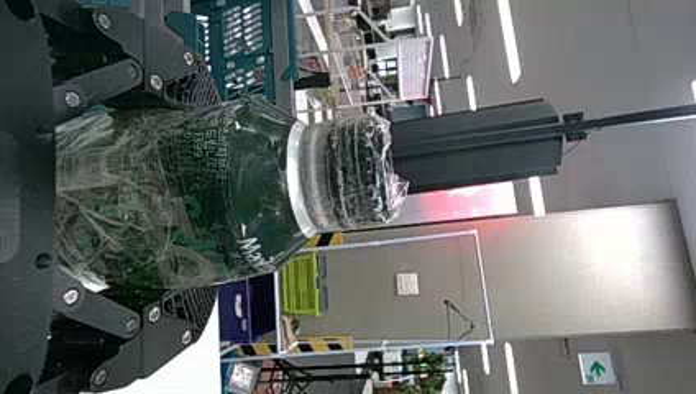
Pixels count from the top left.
* **point (x=230, y=32) distance to camera:** 0.6 m.
* **point (x=251, y=307) distance from lens:** 2.0 m.
* **point (x=655, y=53) distance from viewpoint:** 2.0 m.
* **range to point (x=494, y=273):** 2.1 m.
* **camera distance difference point (x=537, y=73) vs point (x=575, y=192):** 0.6 m.
* **point (x=570, y=327) camera depth:** 1.9 m.
